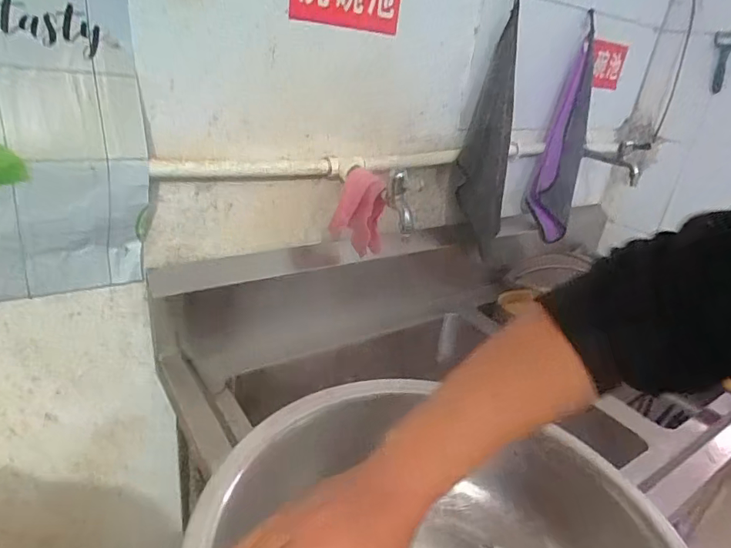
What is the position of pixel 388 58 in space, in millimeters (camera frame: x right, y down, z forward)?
(39, -363, 808)

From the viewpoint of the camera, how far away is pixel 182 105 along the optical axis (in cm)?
63.6

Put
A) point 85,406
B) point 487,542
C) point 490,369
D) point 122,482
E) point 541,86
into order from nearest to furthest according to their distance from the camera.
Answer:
point 490,369
point 487,542
point 85,406
point 122,482
point 541,86

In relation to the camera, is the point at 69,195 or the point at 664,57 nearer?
the point at 69,195

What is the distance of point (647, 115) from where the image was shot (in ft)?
3.98

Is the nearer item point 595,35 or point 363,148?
point 363,148

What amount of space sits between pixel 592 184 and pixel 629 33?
0.37 meters

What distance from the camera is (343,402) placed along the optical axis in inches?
19.94

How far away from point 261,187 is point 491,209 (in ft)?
1.69

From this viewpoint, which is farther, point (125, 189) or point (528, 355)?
point (125, 189)

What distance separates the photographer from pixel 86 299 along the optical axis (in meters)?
0.66

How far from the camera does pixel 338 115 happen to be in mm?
780

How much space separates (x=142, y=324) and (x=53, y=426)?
197 mm

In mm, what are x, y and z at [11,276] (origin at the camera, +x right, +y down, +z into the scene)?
(-437, 3, 589)

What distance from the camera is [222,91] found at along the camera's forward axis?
0.70 meters

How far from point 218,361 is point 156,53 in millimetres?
435

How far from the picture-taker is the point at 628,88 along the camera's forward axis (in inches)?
46.42

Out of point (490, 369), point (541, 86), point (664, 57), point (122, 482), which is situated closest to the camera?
point (490, 369)

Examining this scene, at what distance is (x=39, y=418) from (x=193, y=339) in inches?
9.59

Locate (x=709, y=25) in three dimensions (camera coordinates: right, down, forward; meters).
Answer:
(0.762, -0.552, 1.074)

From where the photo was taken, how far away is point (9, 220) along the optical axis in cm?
54.7

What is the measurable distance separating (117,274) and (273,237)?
24.1cm

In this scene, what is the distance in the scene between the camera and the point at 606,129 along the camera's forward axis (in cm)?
121.3
